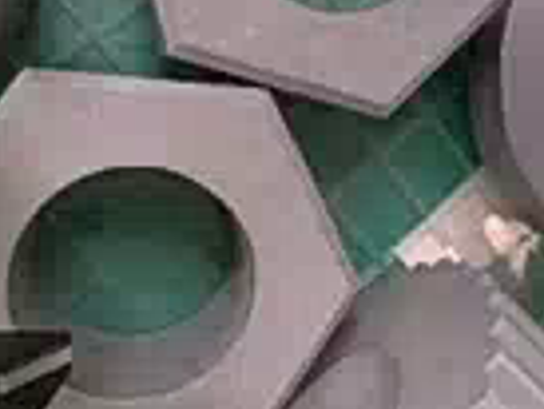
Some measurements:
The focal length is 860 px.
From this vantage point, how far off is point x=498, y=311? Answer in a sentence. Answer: From the viewpoint of this photo, point x=498, y=311 is 17.6 cm away.
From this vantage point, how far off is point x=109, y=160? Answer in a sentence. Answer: From the viewpoint of this photo, point x=109, y=160 is 18.8 cm away.
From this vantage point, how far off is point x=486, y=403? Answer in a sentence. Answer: From the viewpoint of this photo, point x=486, y=403 is 15.9 cm away.
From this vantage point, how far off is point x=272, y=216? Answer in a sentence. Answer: From the viewpoint of this photo, point x=272, y=216 is 19.3 cm away.
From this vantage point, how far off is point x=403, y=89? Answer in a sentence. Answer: From the viewpoint of this photo, point x=403, y=89 is 19.2 cm away.
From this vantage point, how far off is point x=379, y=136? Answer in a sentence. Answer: From the viewpoint of this photo, point x=379, y=136 is 25.0 cm away.
